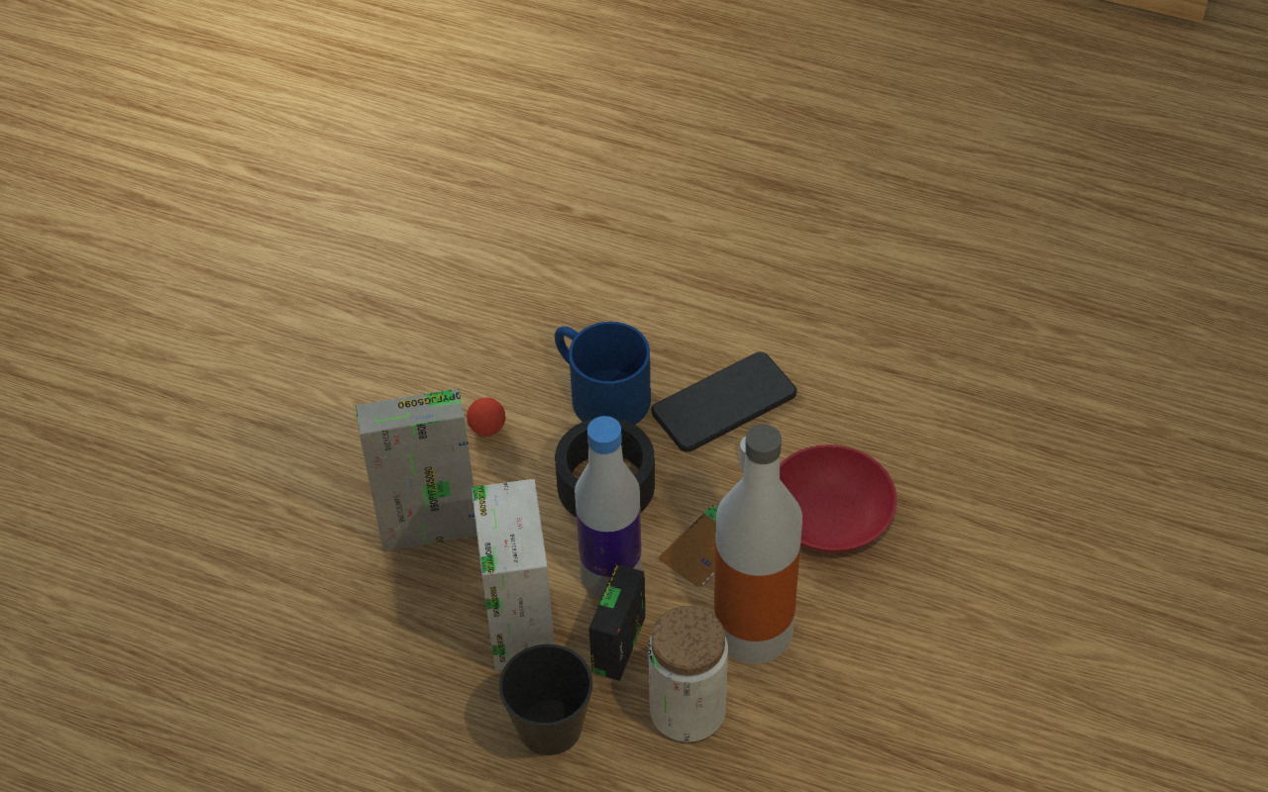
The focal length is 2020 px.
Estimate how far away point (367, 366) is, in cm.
214.0
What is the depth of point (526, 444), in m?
2.07
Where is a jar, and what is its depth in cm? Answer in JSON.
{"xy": [687, 673], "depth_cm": 175.9}
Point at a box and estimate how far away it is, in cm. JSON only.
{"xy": [418, 468], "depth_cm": 189.9}
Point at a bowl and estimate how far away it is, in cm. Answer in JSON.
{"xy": [839, 496], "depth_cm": 201.9}
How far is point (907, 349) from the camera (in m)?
2.14
